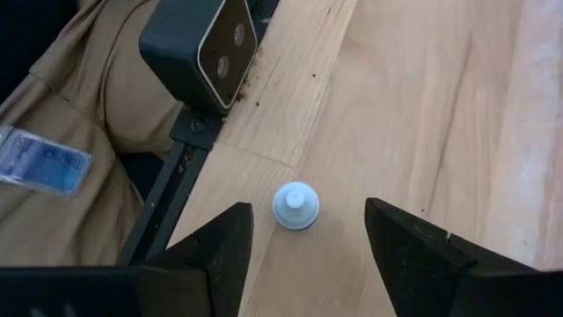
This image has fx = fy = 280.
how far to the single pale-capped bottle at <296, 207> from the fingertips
The fingertips are 2.0 cm from the single pale-capped bottle at <296, 207>.
